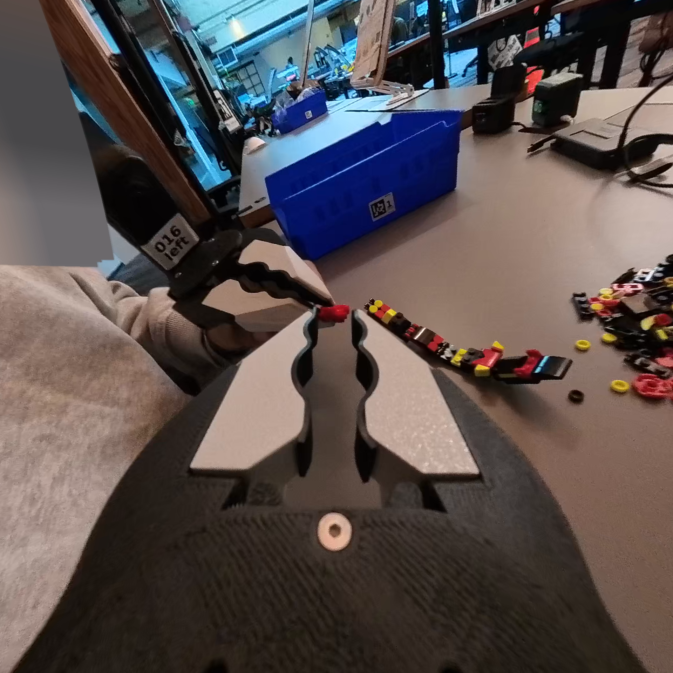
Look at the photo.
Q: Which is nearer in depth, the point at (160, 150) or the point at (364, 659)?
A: the point at (364, 659)
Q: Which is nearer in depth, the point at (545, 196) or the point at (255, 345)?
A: the point at (255, 345)
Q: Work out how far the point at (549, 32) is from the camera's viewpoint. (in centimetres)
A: approx. 254 centimetres
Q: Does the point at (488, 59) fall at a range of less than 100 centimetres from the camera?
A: no
